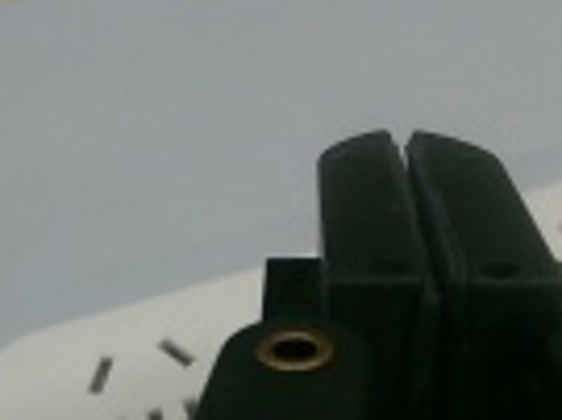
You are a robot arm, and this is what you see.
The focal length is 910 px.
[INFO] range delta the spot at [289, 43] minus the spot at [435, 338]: 20.6 centimetres
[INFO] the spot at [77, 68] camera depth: 28.5 centimetres
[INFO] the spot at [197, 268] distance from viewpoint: 22.4 centimetres
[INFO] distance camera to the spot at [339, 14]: 30.1 centimetres
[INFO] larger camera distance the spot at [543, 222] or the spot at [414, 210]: The spot at [543, 222]
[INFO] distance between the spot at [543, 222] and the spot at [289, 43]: 12.7 centimetres
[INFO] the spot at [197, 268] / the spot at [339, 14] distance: 11.6 centimetres
